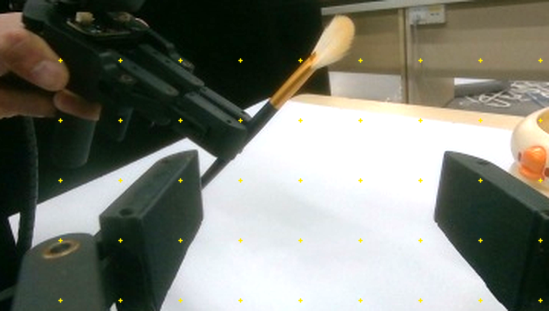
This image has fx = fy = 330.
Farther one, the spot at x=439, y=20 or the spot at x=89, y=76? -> The spot at x=439, y=20
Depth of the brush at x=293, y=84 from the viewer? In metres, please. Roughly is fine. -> 0.2 m
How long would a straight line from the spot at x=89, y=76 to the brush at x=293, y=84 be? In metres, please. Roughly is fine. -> 0.1 m
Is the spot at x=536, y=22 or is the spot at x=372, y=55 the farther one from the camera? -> The spot at x=372, y=55
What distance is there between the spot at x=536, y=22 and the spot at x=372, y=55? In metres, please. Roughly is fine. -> 0.7 m
